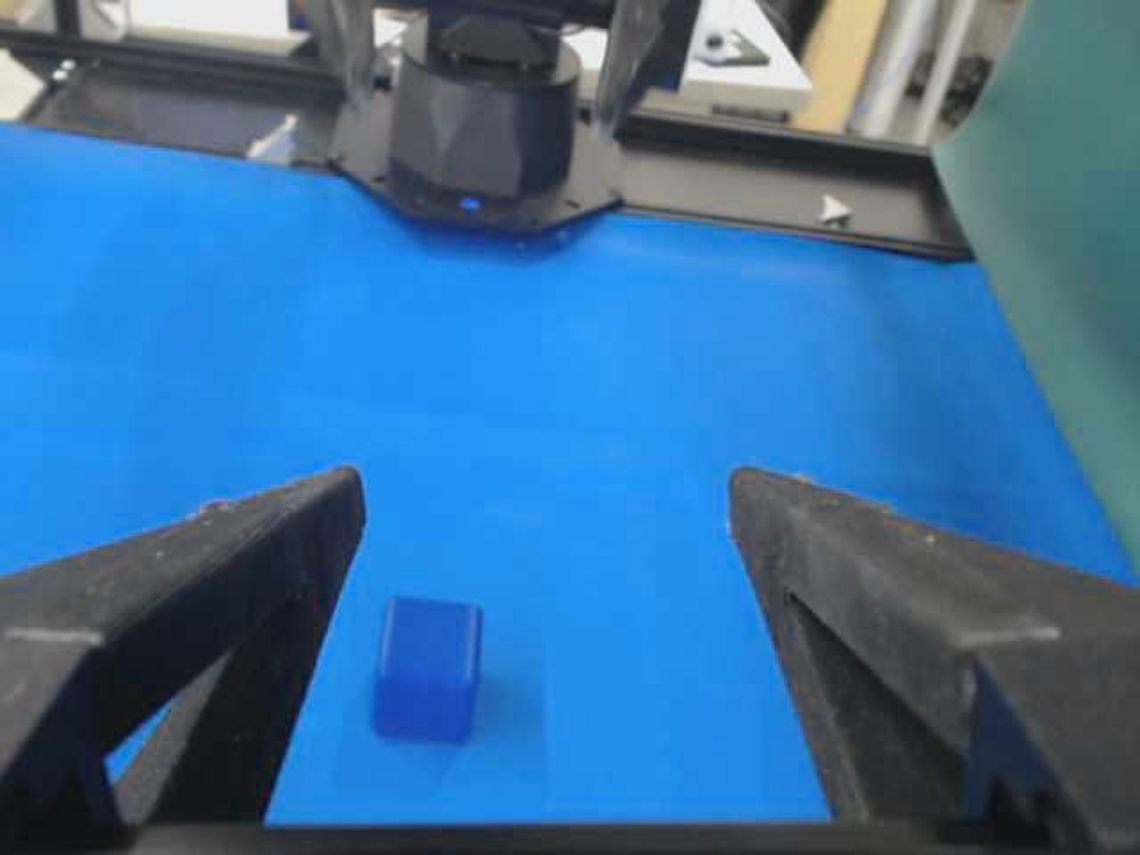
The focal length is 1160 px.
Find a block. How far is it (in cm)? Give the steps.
Position in the image: (428, 665)
Edges: (421, 740), (436, 600)
Apparent size = √((436 − 421)² + (740 − 600)²) = 141 px
Physical size ≈ 5.4 cm
Distance = focal length × physical size ÷ apparent size = 1160 × 5.4 ÷ 141 = 44.4 cm
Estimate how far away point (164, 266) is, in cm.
67.0
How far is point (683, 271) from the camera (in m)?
0.76
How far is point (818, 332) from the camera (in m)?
0.73
